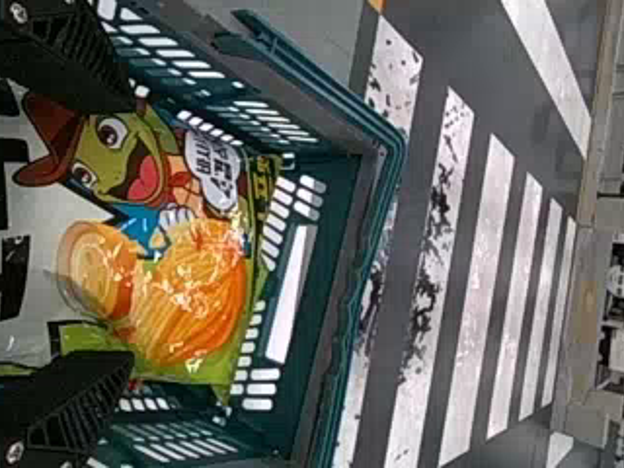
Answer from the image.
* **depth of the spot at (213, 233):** 0.7 ft.
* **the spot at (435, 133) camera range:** 7.5 ft.
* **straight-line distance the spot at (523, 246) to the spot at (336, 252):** 12.8 ft.
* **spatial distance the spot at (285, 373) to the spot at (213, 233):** 0.3 ft.
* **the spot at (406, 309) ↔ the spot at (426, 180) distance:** 2.2 ft.
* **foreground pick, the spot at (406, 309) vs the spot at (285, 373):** The spot at (285, 373).
